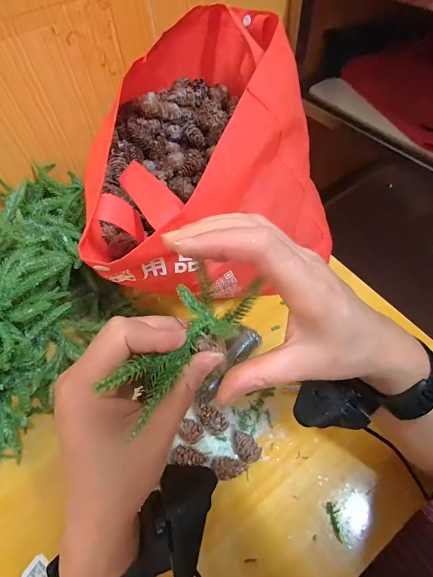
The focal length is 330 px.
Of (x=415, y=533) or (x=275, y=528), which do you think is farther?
(x=415, y=533)

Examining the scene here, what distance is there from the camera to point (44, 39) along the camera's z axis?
0.394m

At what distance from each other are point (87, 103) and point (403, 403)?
1.721 feet

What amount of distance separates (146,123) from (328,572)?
53.1 centimetres

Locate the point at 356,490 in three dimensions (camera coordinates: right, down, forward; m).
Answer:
(0.141, 0.203, 0.328)

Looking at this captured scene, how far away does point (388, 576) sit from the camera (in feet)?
1.167

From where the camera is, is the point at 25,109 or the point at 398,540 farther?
the point at 25,109

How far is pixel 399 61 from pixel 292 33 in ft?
0.640

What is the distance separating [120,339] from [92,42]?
451 mm

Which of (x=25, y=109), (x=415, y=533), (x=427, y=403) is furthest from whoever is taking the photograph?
(x=25, y=109)

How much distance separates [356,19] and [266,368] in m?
0.654

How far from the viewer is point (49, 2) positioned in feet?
1.225

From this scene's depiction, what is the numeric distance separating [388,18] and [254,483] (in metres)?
0.683

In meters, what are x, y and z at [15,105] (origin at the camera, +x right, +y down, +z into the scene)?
(-0.259, -0.236, 0.421)

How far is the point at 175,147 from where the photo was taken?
45.4 cm

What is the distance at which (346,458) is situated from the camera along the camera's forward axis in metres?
0.346

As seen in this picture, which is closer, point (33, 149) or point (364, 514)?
point (364, 514)

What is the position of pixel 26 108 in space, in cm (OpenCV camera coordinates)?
(-25.0, -23.6, 43.0)

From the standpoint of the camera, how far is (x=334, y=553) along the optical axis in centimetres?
30.2

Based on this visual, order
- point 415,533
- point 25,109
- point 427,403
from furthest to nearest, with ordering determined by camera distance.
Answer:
1. point 25,109
2. point 415,533
3. point 427,403

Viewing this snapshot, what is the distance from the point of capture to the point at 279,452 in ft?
1.152

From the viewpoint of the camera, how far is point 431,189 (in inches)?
21.61

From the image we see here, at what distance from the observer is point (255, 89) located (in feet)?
1.030
